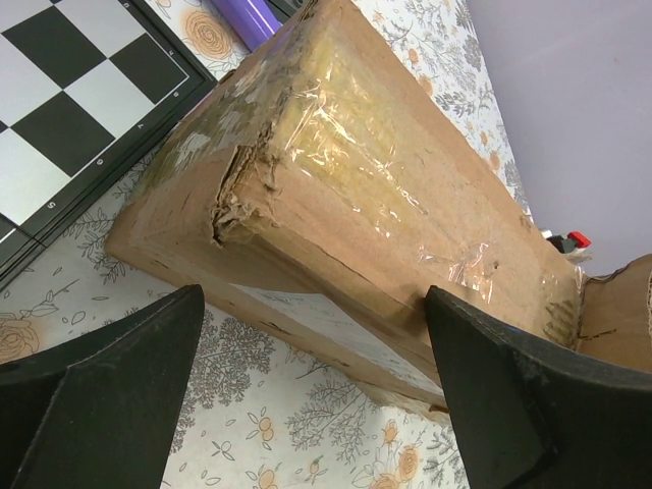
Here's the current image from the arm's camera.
How far is the purple marker laterally from where the fingertips are?
Options: 53 millimeters to the right | 53 millimeters to the left
53 millimeters to the left
What is the current distance between the fingertips and the box @ x=316, y=194?
Options: 10 millimeters | 104 millimeters | 22 millimeters | 48 millimeters
48 millimeters
Along the approach direction, how far is the purple marker past the fingertips?
Options: 385 millimeters | 162 millimeters | 249 millimeters
249 millimeters
